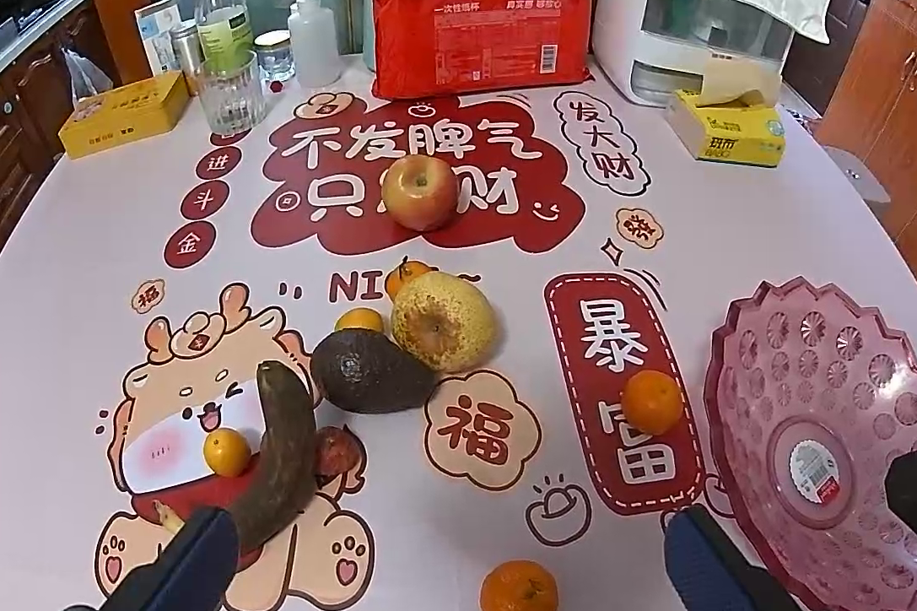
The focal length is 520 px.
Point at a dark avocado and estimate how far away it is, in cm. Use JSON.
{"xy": [362, 370], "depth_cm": 32.7}
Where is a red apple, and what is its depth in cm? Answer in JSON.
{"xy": [418, 187], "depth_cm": 42.0}
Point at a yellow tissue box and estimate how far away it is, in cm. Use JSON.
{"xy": [137, 110], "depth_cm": 53.2}
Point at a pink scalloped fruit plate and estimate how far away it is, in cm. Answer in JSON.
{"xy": [817, 397], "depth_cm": 35.5}
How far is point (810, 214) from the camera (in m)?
0.50
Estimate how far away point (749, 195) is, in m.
0.51
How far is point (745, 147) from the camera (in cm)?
51.2
